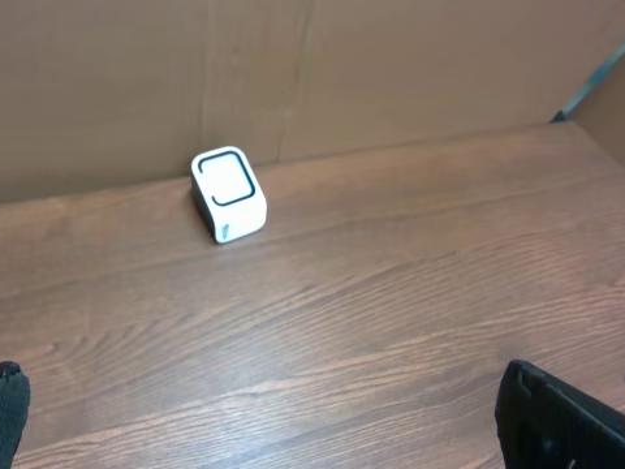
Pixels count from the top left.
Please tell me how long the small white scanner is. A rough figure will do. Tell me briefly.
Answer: About 14 centimetres, I think.
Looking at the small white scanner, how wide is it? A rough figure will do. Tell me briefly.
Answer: It measures about 10 centimetres.
